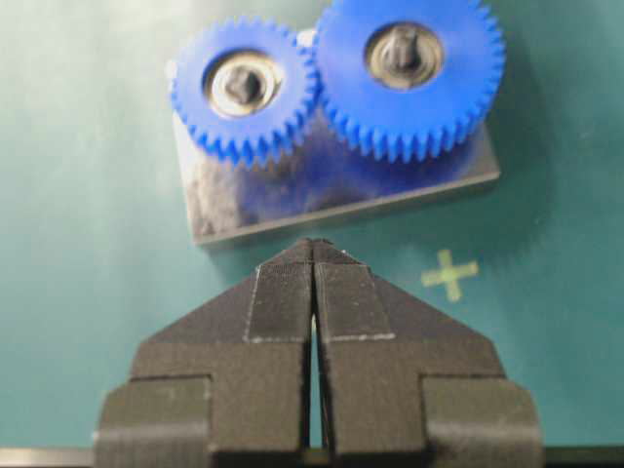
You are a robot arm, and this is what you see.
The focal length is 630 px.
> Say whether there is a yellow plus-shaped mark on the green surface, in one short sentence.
Yes, there is a yellow plus-shaped mark on it.
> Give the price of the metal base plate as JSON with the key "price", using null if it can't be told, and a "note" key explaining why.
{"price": null, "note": "The price can't be told from the photo."}
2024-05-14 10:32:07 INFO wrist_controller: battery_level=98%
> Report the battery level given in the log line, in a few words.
98%
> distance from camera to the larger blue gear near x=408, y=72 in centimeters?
That's 26.0 cm.
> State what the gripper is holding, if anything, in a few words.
Nothing; it is holding no object.
